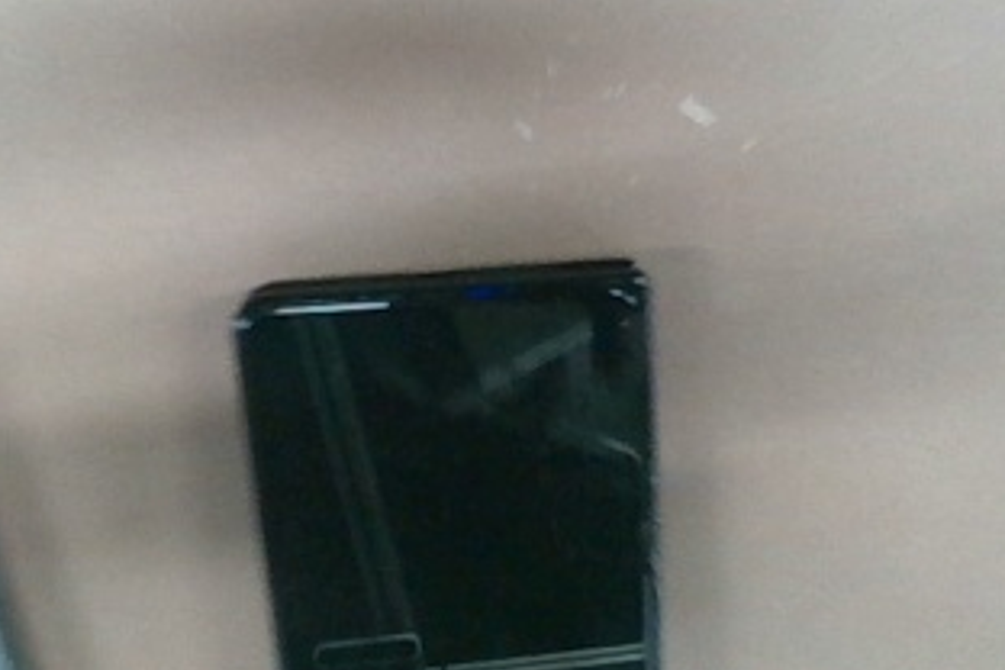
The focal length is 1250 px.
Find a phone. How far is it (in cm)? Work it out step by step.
Pixel: (449, 426)
Opposite edges: (279, 650), (655, 630)
Size in pixels = sqrt((655 - 279)**2 + (650 - 630)**2) = 377 px
Physical size ~ 7.0 cm
Distance = focal length * physical size / size in pixels = 1250 * 7.0 / 377 = 23.2 cm
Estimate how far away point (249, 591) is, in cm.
24.4
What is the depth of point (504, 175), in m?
0.22
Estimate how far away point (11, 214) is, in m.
0.22
